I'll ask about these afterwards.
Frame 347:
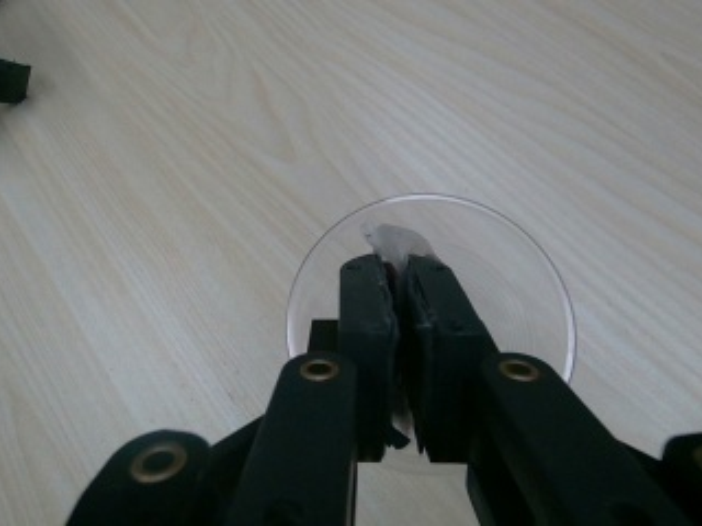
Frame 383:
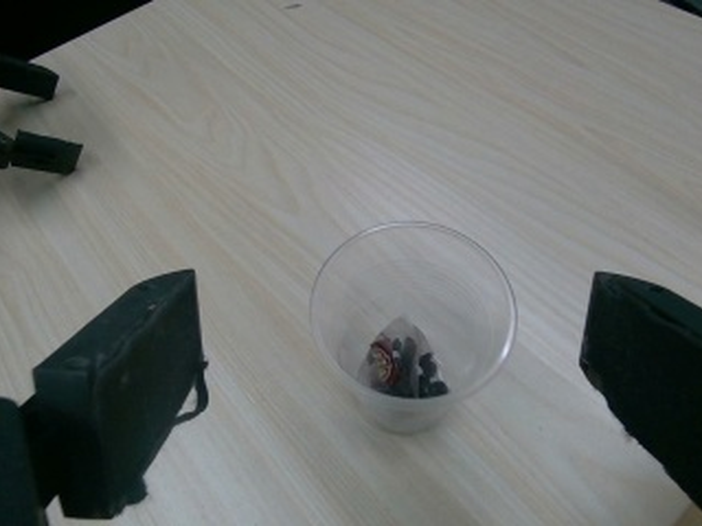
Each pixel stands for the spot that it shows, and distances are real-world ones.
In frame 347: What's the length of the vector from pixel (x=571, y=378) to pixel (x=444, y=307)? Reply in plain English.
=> That's roughly 5.6 inches.
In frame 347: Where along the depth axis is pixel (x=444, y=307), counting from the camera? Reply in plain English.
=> 3.3 inches from the camera.
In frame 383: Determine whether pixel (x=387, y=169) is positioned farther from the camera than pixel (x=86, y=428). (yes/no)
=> yes
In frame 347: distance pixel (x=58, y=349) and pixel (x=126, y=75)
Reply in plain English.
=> Around 6.4 inches.
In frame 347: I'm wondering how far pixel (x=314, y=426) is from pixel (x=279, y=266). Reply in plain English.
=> Looks like 6.7 inches.
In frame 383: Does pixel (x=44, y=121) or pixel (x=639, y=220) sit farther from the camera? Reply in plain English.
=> That would be pixel (x=44, y=121).
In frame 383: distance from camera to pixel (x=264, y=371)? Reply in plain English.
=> Approximately 10.0 inches.
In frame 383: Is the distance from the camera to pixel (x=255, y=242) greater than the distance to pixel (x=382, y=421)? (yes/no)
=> yes
